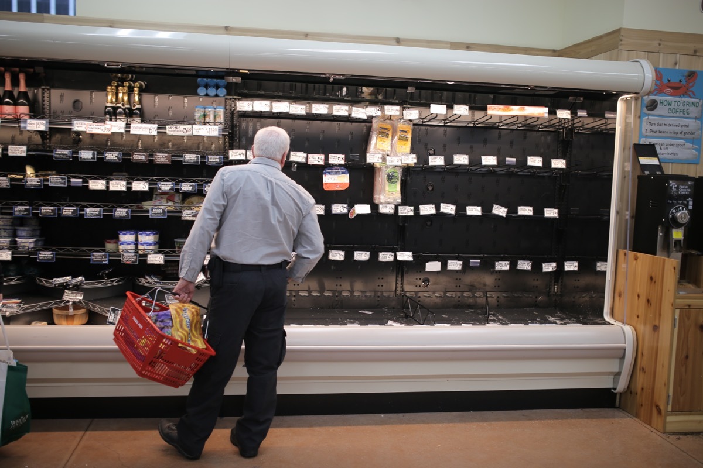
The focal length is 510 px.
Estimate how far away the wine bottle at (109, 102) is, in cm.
403.5
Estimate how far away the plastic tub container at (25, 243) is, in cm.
385.0
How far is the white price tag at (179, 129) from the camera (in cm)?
371.5
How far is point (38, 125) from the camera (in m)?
3.635
